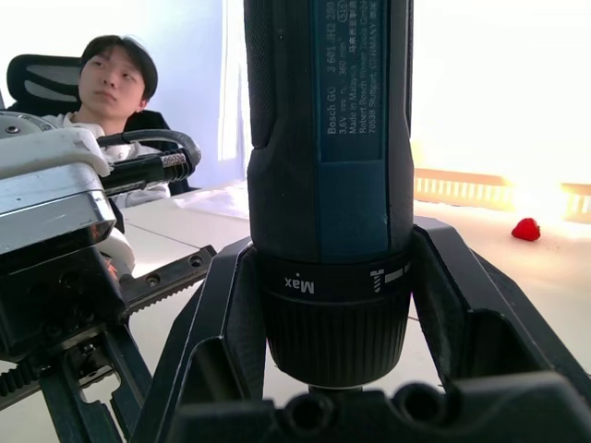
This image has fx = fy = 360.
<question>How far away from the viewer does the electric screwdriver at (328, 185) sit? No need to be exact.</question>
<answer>7 cm.</answer>
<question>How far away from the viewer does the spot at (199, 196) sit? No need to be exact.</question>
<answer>73 cm.</answer>
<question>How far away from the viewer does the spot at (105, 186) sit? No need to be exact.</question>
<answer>10 cm.</answer>
